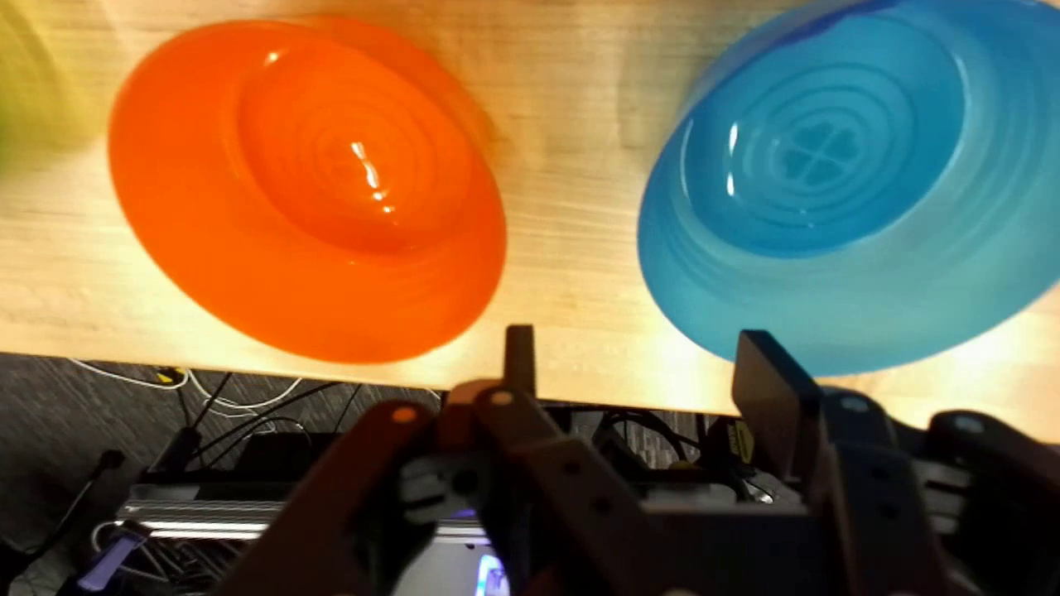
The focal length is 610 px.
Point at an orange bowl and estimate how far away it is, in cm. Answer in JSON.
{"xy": [307, 189], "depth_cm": 23.5}
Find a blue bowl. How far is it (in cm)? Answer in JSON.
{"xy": [848, 230], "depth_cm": 22.3}
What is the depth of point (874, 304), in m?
0.240
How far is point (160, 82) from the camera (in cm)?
20.5
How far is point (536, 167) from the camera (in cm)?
22.0
